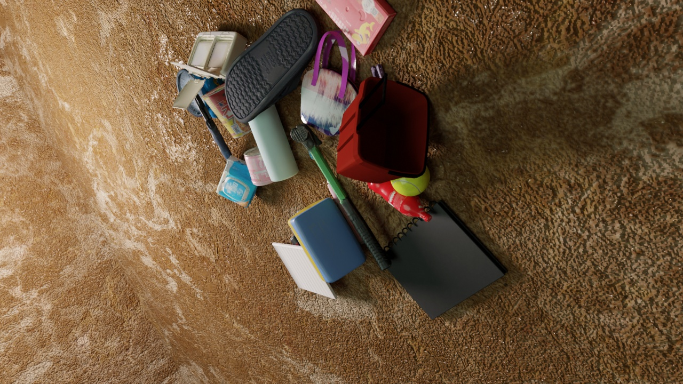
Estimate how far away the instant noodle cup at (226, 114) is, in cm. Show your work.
Edge pixels: (211, 90), (240, 137)
True span ≈ 12.1 cm
Apparent span = √((240 - 211)² + (137 - 90)²) = 55 px
Focal length ≈ 490 px
Depth = focal length · true span / apparent span = 490 · 12.1 / 55 = 107.8 cm
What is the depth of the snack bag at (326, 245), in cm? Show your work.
Edge pixels: (307, 206), (348, 273)
True span ≈ 17.0 cm
Apparent span = √((348 - 307)² + (273 - 206)²) = 79 px
Depth = focal length · true span / apparent span = 490 · 17.0 / 79 = 105.4 cm
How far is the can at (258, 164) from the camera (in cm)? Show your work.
Edge pixels: (248, 149), (264, 185)
True span ≈ 9.0 cm
Apparent span = √((264 - 248)² + (185 - 149)²) = 39 px
Depth = focal length · true span / apparent span = 490 · 9.0 / 39 = 113.1 cm
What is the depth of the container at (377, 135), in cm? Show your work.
Edge pixels: (383, 74), (383, 182)
True span ≈ 16.1 cm
Apparent span = 182 - 74 = 108 px
Depth = focal length · true span / apparent span = 490 · 16.1 / 108 = 73.0 cm
